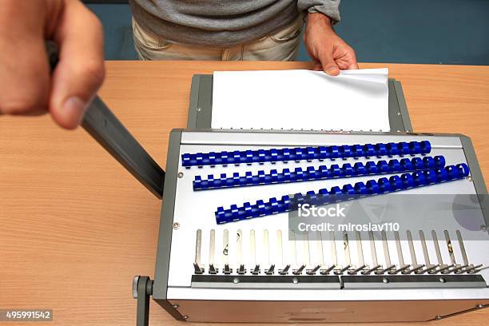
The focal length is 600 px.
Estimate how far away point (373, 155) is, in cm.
73.3
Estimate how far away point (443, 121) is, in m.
0.894
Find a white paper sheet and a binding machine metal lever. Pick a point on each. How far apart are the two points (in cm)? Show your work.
White paper sheet: pixel (300, 100), depth ~ 83.6 cm
Binding machine metal lever: pixel (118, 139), depth ~ 58.4 cm
Difference in the image plane ~ 21.0 cm
Depth difference = 83.6 - 58.4 = 25.2 cm
Distance = sqrt(difference in the image plane**2 + depth difference**2) = sqrt(21.0**2 + 25.2**2) = 32.8 cm
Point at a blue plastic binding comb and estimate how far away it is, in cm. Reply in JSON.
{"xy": [347, 189], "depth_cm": 70.1}
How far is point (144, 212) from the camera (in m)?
0.800
